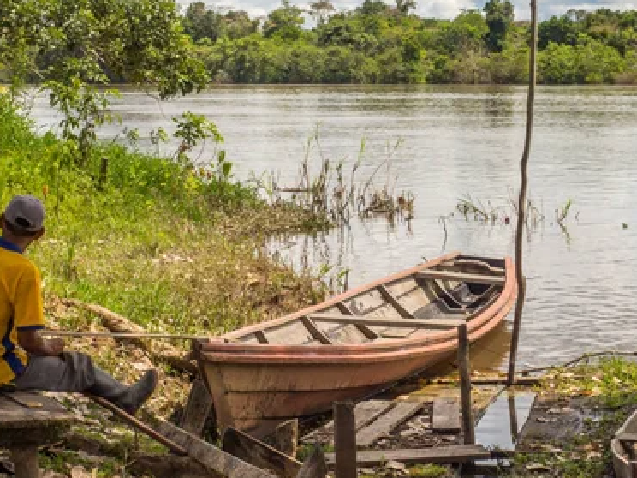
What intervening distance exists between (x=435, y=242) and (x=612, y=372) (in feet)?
31.8

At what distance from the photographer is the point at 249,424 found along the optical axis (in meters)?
9.27

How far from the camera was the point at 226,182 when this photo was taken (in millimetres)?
21149

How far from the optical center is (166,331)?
11.3 m

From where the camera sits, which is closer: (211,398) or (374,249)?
(211,398)

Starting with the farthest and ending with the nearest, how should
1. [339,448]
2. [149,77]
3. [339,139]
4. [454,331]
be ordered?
[339,139], [149,77], [454,331], [339,448]

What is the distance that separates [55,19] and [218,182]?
27.9ft

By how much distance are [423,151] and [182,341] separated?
2777cm

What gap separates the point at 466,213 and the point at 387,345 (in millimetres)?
13474

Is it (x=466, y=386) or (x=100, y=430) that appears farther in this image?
(x=466, y=386)

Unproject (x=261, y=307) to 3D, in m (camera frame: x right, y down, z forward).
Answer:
(-0.63, 0.76, 13.12)

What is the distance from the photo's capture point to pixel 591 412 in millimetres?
10248

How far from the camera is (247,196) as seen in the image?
2091cm

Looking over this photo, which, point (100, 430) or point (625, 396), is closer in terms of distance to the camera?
point (100, 430)

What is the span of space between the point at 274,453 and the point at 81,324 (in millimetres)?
3331

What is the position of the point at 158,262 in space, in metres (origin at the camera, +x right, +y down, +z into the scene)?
(-1.91, 0.28, 14.17)

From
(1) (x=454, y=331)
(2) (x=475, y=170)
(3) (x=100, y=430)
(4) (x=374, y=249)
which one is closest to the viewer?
(3) (x=100, y=430)

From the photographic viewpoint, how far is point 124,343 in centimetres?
1033

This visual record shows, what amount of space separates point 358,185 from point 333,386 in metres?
17.9

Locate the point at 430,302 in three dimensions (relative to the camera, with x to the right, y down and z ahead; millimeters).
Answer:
(1397, 788, 14611)

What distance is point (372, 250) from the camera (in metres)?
20.1

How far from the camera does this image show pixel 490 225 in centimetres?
2317

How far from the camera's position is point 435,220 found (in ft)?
77.3
